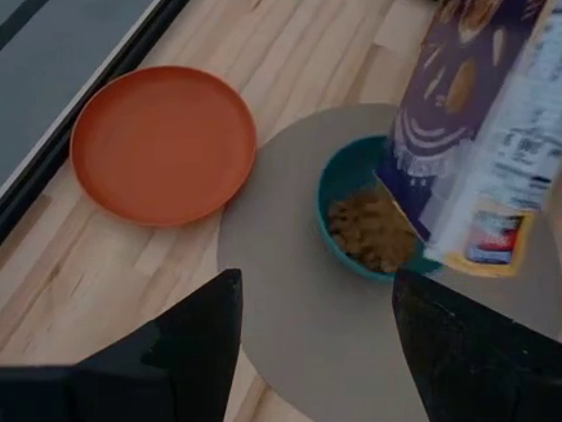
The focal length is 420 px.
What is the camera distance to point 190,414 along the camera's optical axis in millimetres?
66

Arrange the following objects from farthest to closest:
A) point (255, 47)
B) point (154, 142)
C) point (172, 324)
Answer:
point (255, 47), point (154, 142), point (172, 324)

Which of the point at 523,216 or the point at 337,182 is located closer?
the point at 523,216

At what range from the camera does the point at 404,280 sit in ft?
0.33

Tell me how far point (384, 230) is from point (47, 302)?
1.123 feet

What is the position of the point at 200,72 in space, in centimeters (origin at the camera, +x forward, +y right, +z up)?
(48.8, -9.4, 16.0)

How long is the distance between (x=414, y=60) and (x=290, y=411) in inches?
18.11

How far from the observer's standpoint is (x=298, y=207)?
1.539 feet

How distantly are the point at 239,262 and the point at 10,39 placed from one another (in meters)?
1.66

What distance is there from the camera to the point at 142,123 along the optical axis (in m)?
0.48

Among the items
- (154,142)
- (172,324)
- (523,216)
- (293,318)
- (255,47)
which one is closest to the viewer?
(172,324)

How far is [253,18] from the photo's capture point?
569mm

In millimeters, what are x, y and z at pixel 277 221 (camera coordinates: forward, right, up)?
(461, -4, -12)

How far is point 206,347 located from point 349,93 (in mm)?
502

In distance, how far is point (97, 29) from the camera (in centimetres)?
163.0

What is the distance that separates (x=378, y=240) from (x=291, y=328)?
0.12 metres

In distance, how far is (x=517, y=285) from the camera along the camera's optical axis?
0.45 metres

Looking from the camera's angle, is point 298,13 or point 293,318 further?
point 298,13

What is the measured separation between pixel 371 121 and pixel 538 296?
0.897ft

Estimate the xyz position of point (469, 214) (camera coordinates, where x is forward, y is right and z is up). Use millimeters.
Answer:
(195, 89, -2)

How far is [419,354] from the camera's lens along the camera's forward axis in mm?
89

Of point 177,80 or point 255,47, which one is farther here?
point 255,47

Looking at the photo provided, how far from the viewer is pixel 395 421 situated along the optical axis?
0.40 metres
